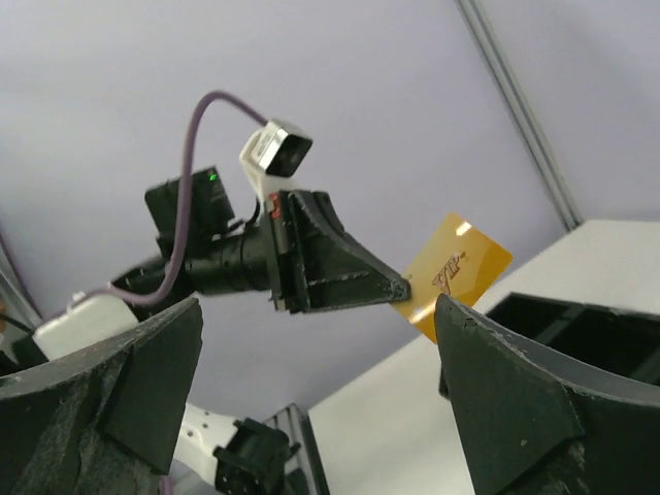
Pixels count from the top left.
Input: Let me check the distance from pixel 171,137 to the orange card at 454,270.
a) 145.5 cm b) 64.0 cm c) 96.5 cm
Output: b
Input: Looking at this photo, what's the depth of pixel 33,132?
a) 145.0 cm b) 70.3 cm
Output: b
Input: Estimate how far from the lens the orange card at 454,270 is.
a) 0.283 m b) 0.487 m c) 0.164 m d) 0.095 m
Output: a
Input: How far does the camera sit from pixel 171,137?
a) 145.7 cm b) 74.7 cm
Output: b
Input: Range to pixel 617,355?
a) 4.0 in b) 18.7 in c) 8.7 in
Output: b
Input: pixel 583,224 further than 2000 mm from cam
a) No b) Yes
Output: a
